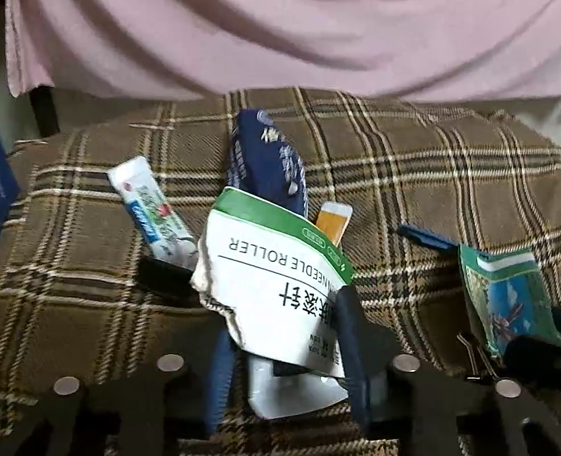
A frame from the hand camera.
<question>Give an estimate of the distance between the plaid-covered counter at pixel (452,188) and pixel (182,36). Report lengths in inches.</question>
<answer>26.3 in.</answer>
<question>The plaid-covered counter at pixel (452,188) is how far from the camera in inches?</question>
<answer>7.3 in.</answer>
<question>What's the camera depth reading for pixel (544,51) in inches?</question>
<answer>27.9 in.</answer>
